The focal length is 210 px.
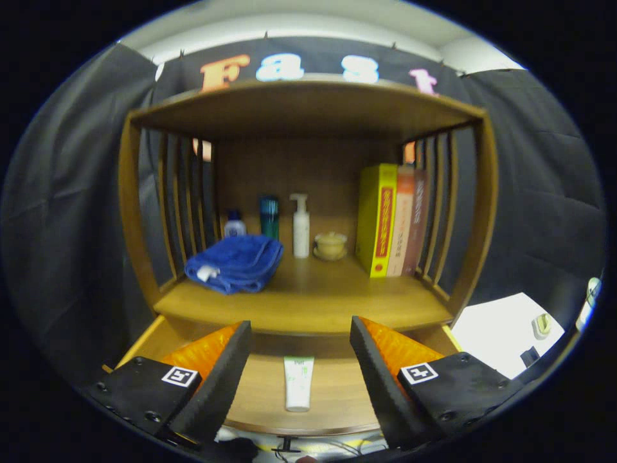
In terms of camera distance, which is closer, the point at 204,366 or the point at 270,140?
the point at 204,366

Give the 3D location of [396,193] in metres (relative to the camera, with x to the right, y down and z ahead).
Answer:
(0.207, -0.105, 0.461)

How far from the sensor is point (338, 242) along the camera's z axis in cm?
60.8

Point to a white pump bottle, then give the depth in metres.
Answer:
[301,226], 0.633 metres

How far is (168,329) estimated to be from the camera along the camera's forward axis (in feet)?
1.027

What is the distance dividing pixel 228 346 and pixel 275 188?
0.598m

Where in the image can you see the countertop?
[310, 296]

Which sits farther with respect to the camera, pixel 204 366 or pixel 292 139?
pixel 292 139

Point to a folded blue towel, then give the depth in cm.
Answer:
(236, 262), 45.6 cm

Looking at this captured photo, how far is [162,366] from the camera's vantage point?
5.9 centimetres

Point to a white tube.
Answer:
[298,383]

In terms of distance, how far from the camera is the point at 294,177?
2.084ft

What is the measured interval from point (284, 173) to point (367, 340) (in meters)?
0.606

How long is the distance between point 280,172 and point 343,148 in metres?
0.213

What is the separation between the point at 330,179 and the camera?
63.2 centimetres

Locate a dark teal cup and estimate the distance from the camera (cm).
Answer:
(270, 217), 62.7 cm

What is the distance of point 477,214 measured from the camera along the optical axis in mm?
267

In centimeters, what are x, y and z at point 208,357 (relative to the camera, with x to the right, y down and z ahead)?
(-5.3, 7.7, 8.4)

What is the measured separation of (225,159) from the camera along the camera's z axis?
2.035 feet

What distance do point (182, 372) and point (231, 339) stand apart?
5.0cm

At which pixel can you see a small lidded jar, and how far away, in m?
[330,245], 0.605 m

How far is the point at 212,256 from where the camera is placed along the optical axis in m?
0.465

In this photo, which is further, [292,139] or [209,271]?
[292,139]
